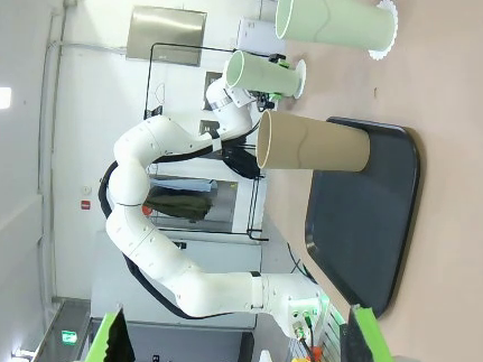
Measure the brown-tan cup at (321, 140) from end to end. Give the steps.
Physical span ≈ 16.8 cm
Endpoints: (258, 139), (369, 142)
Span in the image = √((369 - 258)² + (142 - 139)²) = 111 px
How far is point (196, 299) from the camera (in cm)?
96.2
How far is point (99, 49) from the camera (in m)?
3.948
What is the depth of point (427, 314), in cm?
40.8
